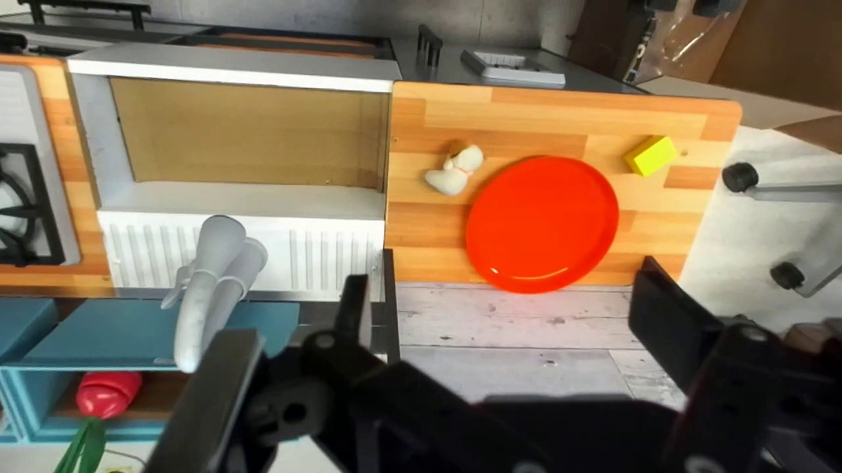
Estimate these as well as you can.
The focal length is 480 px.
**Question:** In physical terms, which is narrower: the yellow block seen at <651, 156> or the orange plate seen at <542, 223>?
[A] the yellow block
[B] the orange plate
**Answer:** [A] the yellow block

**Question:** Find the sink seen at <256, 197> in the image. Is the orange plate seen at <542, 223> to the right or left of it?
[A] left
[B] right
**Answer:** [B] right

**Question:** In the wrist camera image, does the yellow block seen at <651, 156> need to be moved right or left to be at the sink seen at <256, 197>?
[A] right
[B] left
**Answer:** [B] left

